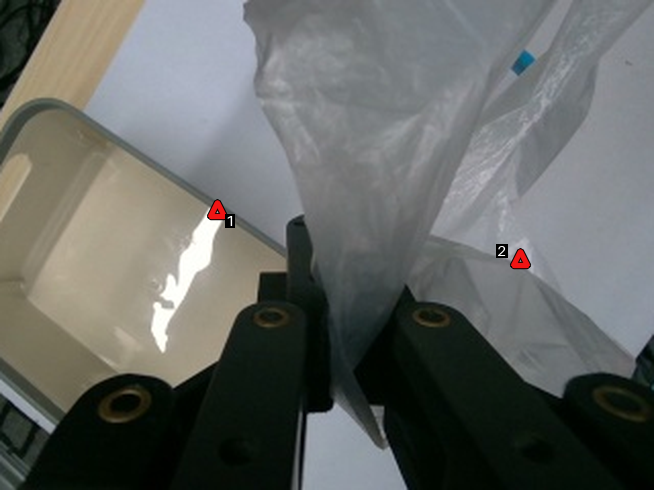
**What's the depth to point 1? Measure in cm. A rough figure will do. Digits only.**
29

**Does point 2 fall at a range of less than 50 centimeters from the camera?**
Yes

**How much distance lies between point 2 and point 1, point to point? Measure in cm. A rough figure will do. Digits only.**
23

